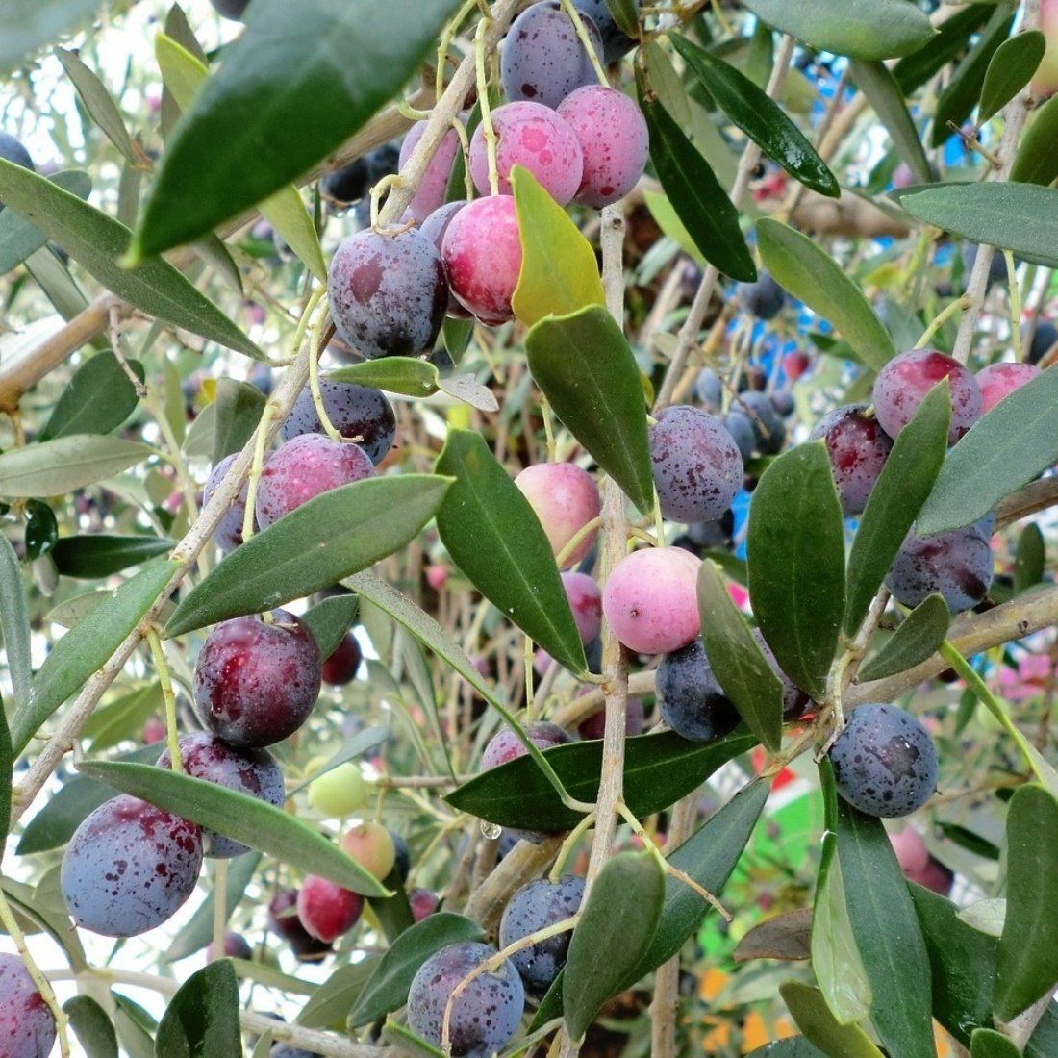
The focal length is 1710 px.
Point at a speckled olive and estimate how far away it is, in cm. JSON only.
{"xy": [129, 868], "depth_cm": 25.8}
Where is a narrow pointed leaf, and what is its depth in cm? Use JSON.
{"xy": [582, 775], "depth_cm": 29.6}
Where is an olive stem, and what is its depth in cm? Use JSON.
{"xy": [166, 699], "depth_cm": 25.3}
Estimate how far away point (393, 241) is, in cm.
27.3
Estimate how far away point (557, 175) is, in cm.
29.3
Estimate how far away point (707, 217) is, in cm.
36.7
